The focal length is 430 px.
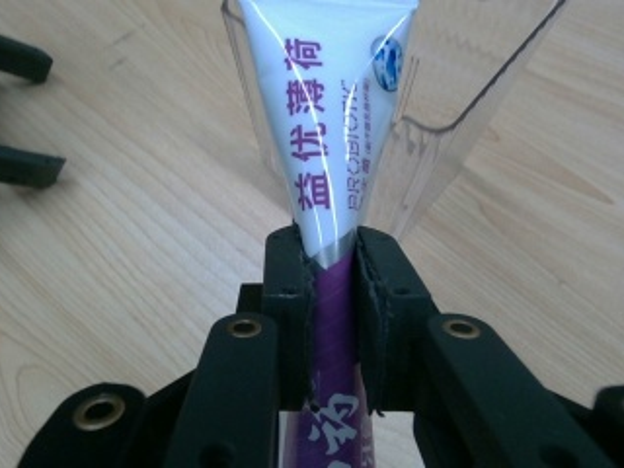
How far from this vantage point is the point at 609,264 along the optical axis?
9.24 inches

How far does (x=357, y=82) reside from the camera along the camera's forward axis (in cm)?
9.3

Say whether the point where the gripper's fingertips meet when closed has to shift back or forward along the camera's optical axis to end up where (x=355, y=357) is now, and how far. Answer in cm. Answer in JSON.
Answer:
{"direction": "back", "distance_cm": 2.0}

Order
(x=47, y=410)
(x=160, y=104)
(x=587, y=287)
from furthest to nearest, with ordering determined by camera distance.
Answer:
(x=160, y=104) > (x=587, y=287) > (x=47, y=410)

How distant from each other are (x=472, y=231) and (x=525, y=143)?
7.6 cm

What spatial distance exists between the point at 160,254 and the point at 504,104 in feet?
0.785

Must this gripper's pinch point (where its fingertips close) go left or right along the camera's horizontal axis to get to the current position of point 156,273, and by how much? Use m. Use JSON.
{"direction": "left", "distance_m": 0.089}

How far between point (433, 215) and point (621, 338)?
10.8 centimetres

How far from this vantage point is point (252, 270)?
0.762 ft

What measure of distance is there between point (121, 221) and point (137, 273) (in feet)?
0.125

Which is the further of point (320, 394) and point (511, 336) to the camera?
point (511, 336)

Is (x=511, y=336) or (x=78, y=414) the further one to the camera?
(x=511, y=336)

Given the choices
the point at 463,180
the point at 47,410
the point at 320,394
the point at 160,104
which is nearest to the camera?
the point at 320,394

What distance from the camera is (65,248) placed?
9.36 inches

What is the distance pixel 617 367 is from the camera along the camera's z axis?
0.690 feet

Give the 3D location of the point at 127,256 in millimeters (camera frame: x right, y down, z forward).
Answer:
(-105, 13, 236)

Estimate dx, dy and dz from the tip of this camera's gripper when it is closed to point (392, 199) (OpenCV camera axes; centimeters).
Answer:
(3.2, -2.1, 7.5)

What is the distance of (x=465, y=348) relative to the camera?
6.6cm

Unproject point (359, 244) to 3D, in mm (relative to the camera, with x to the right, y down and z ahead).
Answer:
(11, 2, 97)

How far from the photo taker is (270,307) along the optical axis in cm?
7.5

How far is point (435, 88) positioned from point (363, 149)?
0.744 feet

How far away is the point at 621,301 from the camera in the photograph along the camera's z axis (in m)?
0.225

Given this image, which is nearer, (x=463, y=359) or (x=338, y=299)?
(x=463, y=359)

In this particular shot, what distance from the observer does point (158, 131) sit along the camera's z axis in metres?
0.278

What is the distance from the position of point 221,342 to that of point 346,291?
0.035 m

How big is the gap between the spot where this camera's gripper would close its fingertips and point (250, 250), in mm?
131

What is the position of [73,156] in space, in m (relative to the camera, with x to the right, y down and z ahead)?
(-0.157, -0.051, 0.269)
